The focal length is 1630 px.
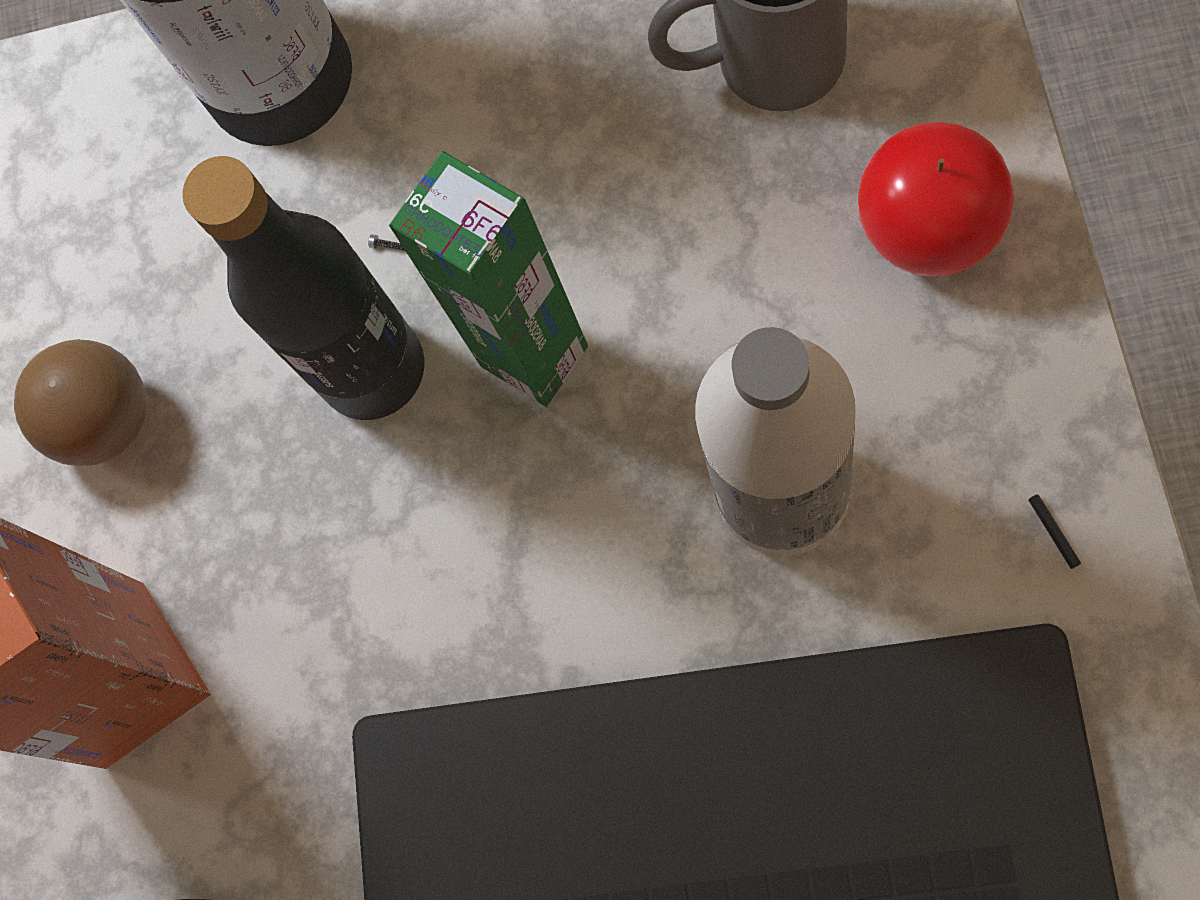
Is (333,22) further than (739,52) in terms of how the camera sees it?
Yes

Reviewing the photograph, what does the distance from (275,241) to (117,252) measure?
0.874ft

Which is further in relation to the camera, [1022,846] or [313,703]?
[313,703]

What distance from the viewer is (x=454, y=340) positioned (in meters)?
0.878

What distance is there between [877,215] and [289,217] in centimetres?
29.0

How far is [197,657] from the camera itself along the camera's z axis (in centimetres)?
85.1

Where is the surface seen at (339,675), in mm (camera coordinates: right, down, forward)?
(-134, 116, 838)

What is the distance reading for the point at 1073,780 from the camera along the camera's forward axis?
766mm

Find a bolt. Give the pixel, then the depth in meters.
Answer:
(382, 243), 0.893 meters

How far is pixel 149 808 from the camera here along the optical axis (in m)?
0.833

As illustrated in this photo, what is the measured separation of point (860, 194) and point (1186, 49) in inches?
45.78

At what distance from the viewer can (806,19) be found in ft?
2.623

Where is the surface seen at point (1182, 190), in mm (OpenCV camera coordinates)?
(632, -281, 1772)

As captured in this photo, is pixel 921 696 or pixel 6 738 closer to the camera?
pixel 6 738

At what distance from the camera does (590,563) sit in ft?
2.743

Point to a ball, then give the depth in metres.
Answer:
(80,402), 0.828 metres

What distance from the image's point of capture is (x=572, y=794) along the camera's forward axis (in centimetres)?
79.5

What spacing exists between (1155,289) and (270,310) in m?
1.266

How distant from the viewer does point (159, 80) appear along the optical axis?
944 mm
